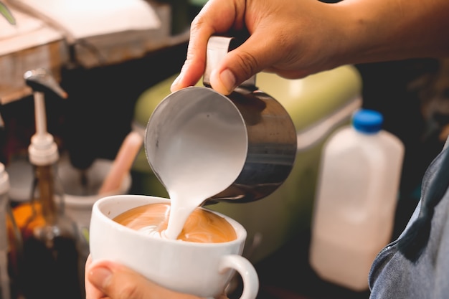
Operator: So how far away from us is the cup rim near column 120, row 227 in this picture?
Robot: 65.4 centimeters
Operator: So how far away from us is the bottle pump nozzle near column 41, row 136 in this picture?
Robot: 87.7 centimeters
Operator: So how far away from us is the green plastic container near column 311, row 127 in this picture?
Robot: 108.1 centimeters
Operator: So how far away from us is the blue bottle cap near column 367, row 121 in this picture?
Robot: 105.7 centimeters
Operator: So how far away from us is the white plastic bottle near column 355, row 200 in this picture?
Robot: 107.9 centimeters
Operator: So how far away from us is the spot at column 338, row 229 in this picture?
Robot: 108.9 centimeters
